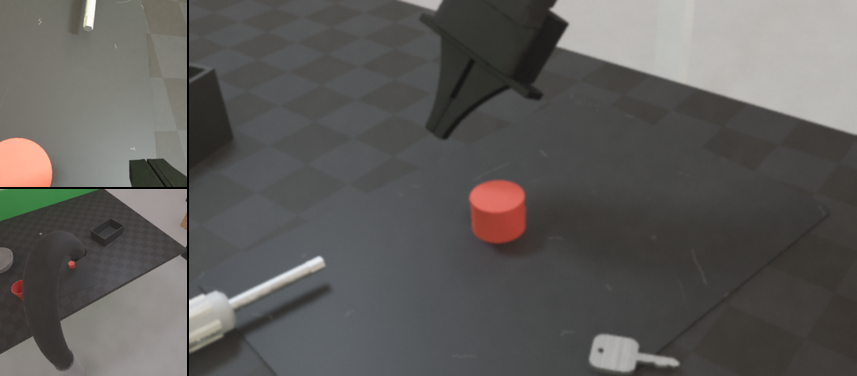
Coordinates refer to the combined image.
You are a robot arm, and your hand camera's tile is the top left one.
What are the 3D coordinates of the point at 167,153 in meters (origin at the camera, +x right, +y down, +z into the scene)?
(0.057, 0.046, 0.182)

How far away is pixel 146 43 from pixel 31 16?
10.8cm

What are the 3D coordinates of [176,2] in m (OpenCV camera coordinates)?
(0.092, -0.102, 0.265)

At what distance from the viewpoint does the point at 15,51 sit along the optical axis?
0.172 metres

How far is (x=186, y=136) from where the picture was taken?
194 mm

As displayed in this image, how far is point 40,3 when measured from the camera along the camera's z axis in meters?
0.199

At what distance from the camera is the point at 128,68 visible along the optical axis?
201 millimetres

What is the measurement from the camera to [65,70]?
18.0 cm

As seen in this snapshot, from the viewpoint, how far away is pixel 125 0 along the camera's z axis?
237mm

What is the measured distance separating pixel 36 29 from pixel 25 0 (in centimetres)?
3.1

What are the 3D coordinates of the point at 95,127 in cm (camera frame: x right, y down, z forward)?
(0.1, 2.5, 16.9)

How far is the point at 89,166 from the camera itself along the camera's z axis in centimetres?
15.6

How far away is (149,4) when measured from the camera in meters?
0.249

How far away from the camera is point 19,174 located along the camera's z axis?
0.115 metres
